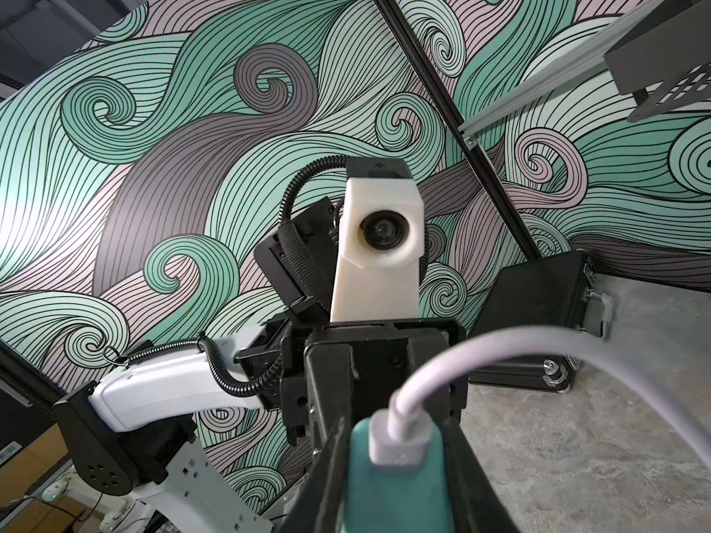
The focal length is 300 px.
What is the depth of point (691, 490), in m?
0.313
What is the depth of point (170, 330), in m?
0.657
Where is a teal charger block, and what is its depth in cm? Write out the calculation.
Position in the image: (394, 500)
Opposite edges: (347, 475), (445, 475)
Apparent span = 445 - 347 = 98 px
Real span ≈ 2.3 cm
Distance = focal length × real span / apparent span = 300 × 2.3 / 98 = 7.0 cm
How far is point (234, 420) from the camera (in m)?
0.703
